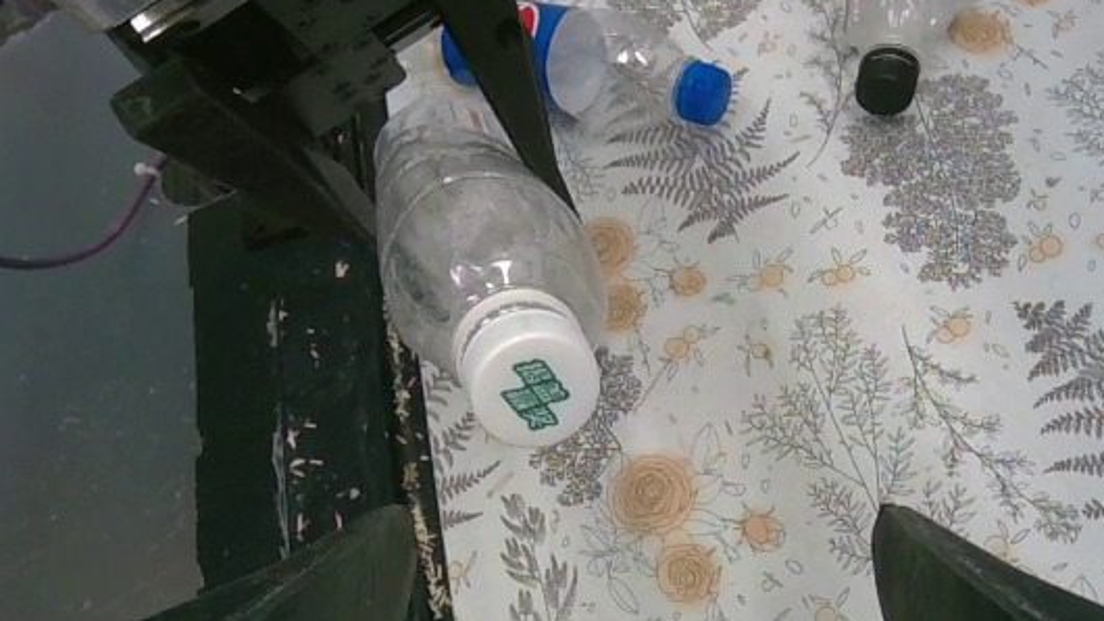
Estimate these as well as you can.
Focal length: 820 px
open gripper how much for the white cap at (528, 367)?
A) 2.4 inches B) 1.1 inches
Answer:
B
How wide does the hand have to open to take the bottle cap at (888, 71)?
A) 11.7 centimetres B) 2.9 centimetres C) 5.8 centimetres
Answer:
B
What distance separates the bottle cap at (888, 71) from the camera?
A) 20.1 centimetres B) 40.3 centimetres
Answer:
B
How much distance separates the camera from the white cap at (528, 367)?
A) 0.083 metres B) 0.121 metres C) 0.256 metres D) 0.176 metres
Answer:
D
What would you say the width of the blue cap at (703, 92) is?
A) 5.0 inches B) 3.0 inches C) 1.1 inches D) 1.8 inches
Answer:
C
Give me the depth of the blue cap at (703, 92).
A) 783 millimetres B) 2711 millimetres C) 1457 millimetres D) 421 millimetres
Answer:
D
